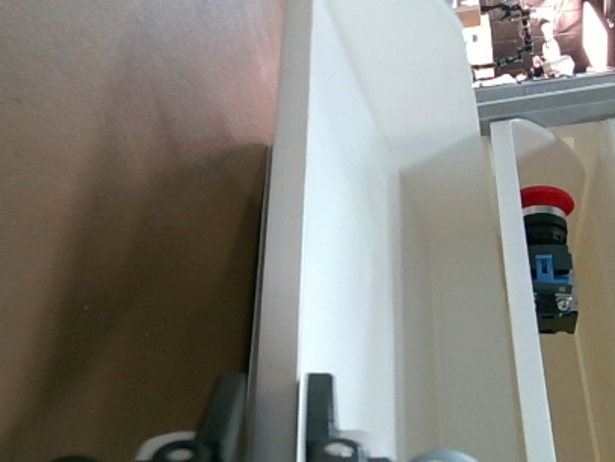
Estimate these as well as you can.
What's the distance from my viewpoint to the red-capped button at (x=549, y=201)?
Estimated at 13.0in.
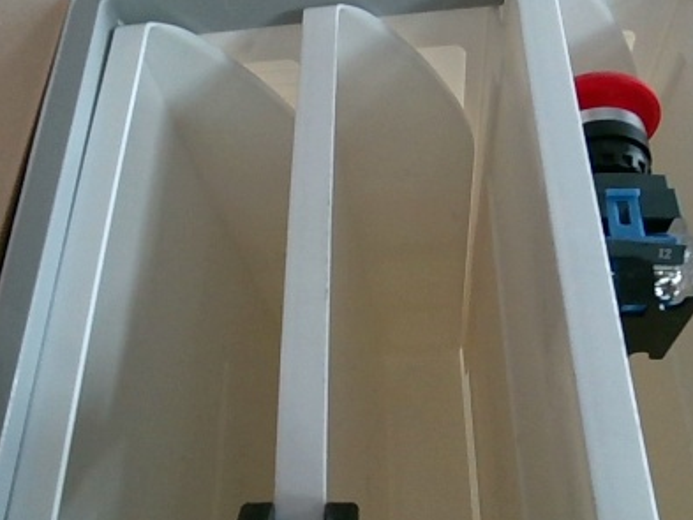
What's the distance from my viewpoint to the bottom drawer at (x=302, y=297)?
Estimated at 7.0in.
